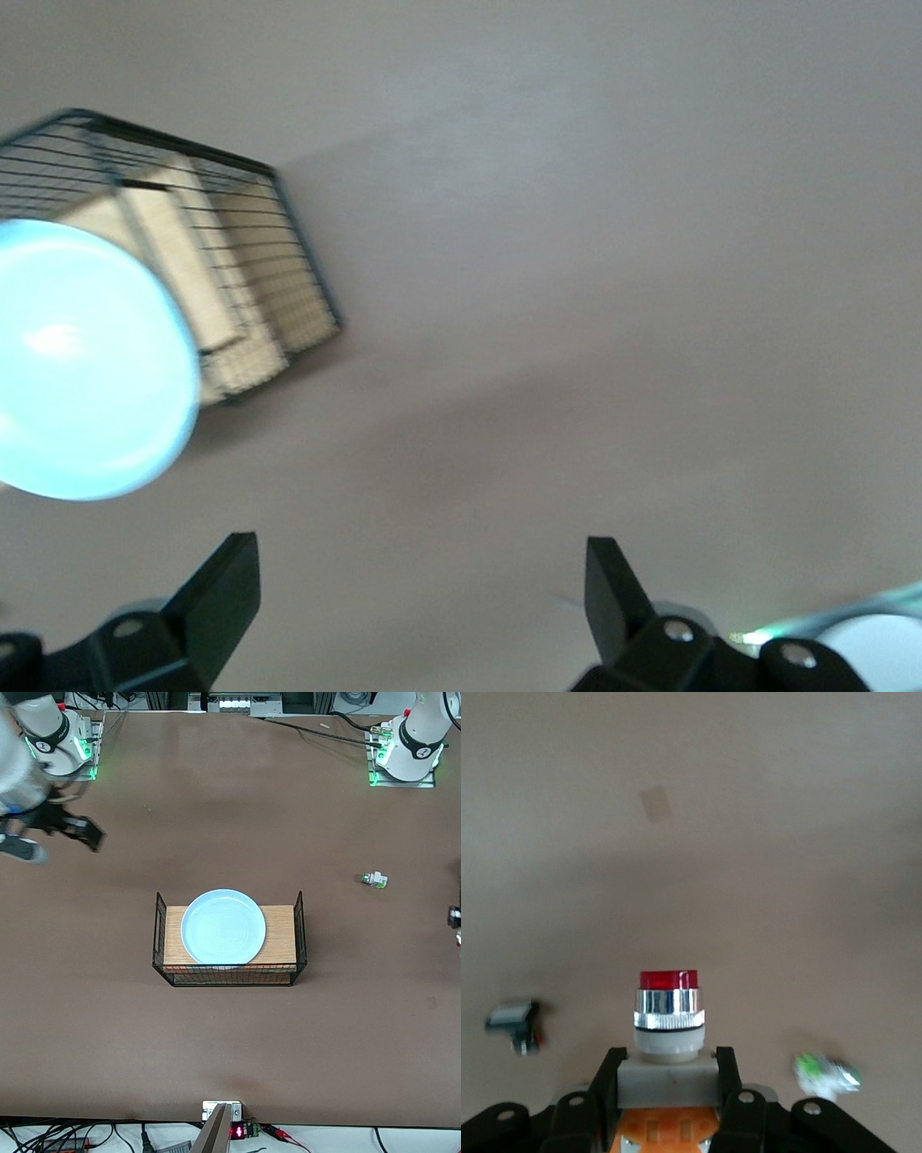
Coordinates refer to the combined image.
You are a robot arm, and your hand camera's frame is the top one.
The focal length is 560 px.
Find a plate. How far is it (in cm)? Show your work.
Position in the image: (86, 360)
Edges: (100, 238), (100, 499)
Apparent span = 499 - 238 = 261 px
True span ≈ 17.0 cm
Depth = focal length * true span / apparent span = 560 * 17.0 / 261 = 36.5 cm
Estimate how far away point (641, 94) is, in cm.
47.6
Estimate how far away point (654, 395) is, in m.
0.534
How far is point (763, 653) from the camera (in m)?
0.098
